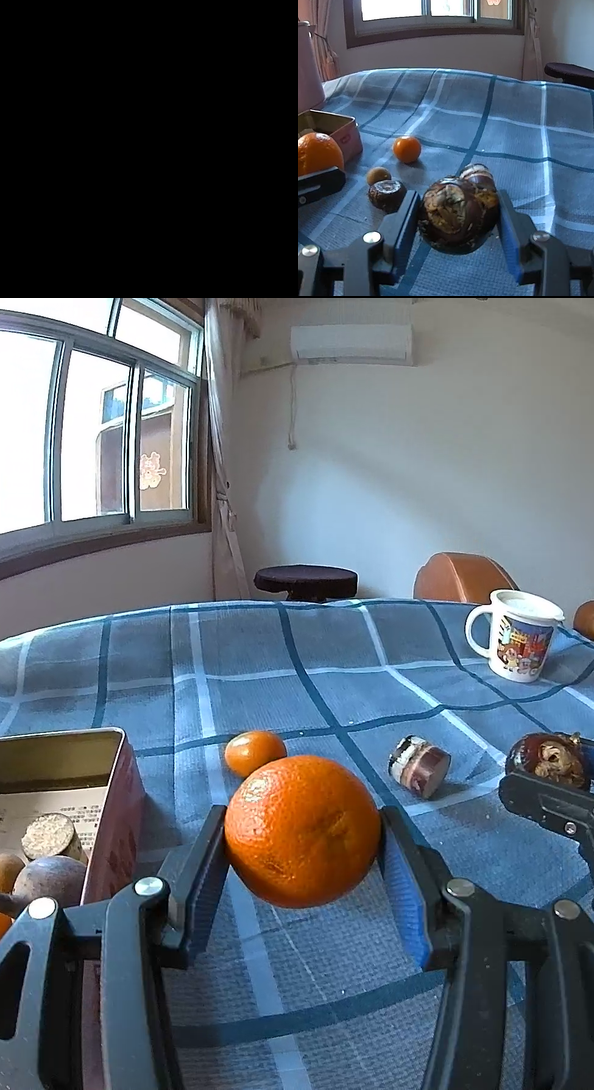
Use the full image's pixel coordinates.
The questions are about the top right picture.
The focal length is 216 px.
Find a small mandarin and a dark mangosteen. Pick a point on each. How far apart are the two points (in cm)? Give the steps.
Small mandarin: pixel (406, 148), depth ≈ 26.1 cm
Dark mangosteen: pixel (456, 218), depth ≈ 9.4 cm
Offset in the image plane ≈ 6.5 cm
Depth offset = 26.1 − 9.4 = 16.7 cm
Straight-line distance = √(offset in the image plane² + depth offset²) = √(6.5² + 16.7²) = 17.9 cm
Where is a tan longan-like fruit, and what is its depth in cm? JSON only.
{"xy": [378, 175], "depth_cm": 21.9}
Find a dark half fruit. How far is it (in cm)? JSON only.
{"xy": [386, 195], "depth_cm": 19.4}
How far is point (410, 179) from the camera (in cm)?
24.2
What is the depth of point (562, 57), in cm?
218.4
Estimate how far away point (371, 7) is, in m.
1.116
